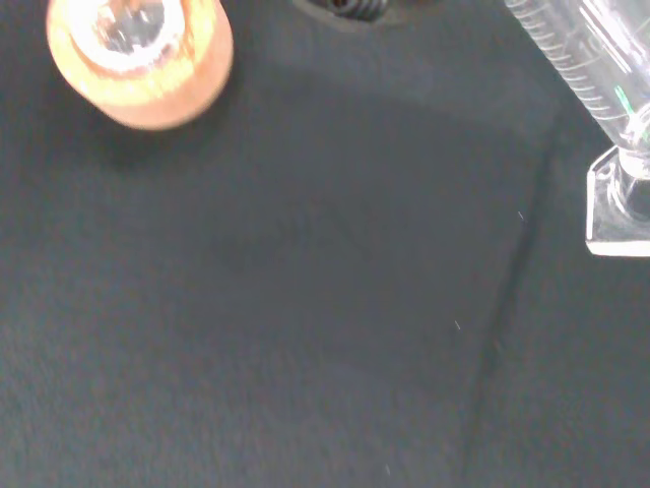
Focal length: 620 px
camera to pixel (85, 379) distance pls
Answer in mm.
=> 293 mm.
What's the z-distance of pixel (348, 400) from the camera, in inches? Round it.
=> 11 in.
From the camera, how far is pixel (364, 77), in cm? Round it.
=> 30 cm.
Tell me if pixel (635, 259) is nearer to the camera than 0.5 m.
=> Yes.
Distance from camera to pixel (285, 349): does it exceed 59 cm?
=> No.
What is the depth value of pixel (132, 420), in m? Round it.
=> 0.29 m.
